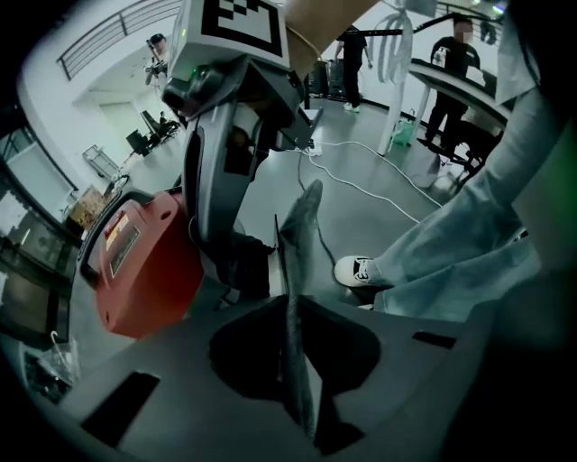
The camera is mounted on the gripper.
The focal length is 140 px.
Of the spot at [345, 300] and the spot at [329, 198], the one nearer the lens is the spot at [345, 300].
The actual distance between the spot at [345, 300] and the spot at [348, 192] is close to 54.8 cm.
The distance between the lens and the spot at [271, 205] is 70.8 cm.
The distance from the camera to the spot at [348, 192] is 70.7 cm.
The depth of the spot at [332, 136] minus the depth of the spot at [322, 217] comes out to 43.2 cm.
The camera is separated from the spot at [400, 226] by 56.9 cm.
